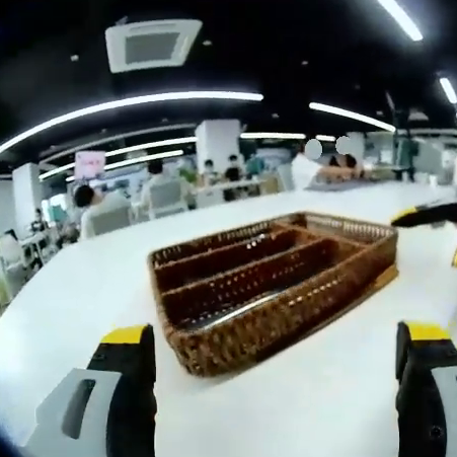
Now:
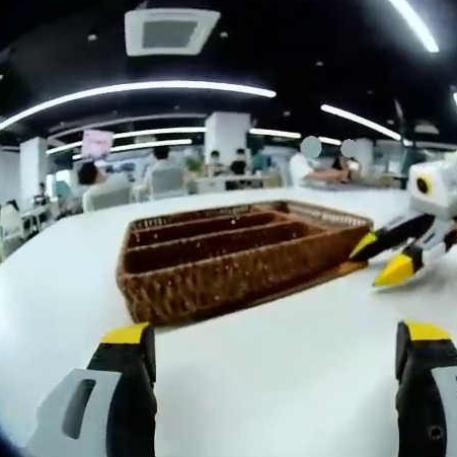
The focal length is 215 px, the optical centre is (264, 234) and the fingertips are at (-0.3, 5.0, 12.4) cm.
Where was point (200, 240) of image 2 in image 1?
[238, 273]
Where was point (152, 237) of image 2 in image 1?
[179, 272]
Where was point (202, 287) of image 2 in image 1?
[261, 329]
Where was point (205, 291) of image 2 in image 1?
[263, 332]
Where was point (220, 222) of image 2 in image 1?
[245, 246]
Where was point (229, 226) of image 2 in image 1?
[257, 251]
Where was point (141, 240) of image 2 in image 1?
[168, 276]
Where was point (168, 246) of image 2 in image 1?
[203, 281]
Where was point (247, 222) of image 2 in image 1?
[275, 244]
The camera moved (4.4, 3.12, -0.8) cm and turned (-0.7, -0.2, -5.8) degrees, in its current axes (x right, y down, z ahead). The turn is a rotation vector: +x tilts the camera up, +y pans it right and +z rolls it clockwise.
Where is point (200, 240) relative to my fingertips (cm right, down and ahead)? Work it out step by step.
Same point in image 1: (238, 273)
Lens distortion: small
Without the rotation = (238, 273) rotated by (0.7, 0.2, 5.8) degrees = (235, 268)
Parallax in x = 235 − 200 = 35 px
Pixels from centre = 235 − 264 = -29 px
Depth = (focal length × move right − pixels from centre × move ahead) ÷ parallax = (215 × 4.4 − (-29) × (-0.8)) ÷ 35 = (946 − 23.2) ÷ 35 = 922.8 ÷ 35 = 26.4 cm
Right of the camera ≈ -8.2 cm
Down from the camera ≈ 0.7 cm
From the fingertips = (right, down, depth) − fingertips = (-8.2, 0.7, 26.4) − (-0.3, 5.0, 12.4) = (-7.9, -4.3, 14.0) cm
Between the fingers? no
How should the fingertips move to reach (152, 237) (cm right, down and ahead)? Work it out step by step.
Same point in image 1: (179, 272)
Lens distortion: too large to triangulate
Depth by eye ≈ 29.5 cm
Right of the camera ≈ -17.1 cm
Down from the camera ≈ 0.4 cm
From the fingertips = (right, down, depth) − fingertips = (-17.1, 0.4, 29.5) − (-0.3, 5.0, 12.4) = (-16.8, -4.6, 17.1) cm
Between the fingers? no
